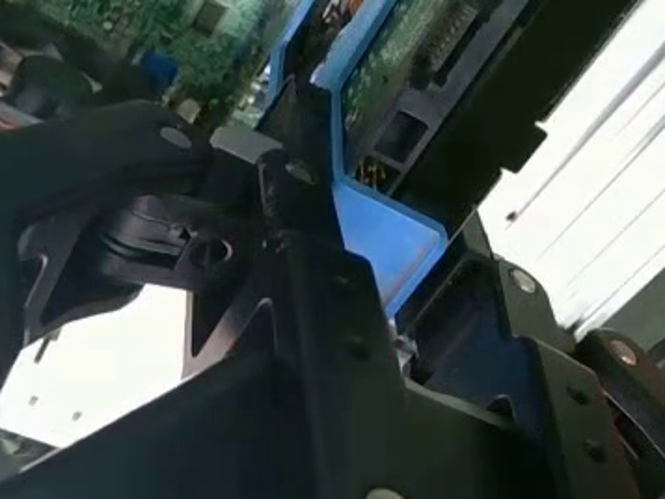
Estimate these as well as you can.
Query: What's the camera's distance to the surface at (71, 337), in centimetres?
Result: 61.3
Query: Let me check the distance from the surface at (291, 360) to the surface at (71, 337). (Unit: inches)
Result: 22.6
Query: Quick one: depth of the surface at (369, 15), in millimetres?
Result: 150
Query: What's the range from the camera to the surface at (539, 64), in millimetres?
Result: 118
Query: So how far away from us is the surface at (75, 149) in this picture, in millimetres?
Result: 98
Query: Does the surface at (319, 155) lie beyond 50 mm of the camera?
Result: yes
